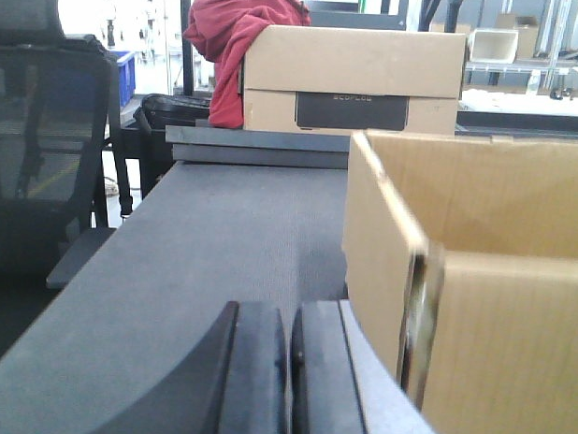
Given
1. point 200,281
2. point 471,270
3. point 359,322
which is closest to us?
point 471,270

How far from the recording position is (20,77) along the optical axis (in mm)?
996

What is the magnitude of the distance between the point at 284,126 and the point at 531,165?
0.549 m

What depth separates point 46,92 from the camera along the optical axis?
1010mm

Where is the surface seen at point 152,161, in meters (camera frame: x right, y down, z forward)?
(-0.406, -0.166, 1.367)

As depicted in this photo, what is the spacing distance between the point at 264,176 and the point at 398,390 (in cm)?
88.0

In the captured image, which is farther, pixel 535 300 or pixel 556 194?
pixel 556 194

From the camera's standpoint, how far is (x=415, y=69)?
37.23 inches

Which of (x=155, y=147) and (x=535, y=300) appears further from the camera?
(x=155, y=147)

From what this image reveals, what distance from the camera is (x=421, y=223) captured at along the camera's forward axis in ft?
1.771

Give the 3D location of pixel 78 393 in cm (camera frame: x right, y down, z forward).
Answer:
(-17.9, 15.0, 39.9)

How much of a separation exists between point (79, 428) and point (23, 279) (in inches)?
33.28

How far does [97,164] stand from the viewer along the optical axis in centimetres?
105.9

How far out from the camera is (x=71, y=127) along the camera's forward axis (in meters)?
1.033

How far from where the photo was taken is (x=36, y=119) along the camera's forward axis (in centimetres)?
101.9

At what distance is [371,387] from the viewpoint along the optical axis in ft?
0.248

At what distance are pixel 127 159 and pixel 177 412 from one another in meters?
1.428

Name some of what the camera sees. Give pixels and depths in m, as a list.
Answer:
- black office chair (47, 135): 1.028 m
- red garment (235, 42): 0.916 m
- belt (216, 238): 0.683 m
- dark label (352, 112): 0.969 m
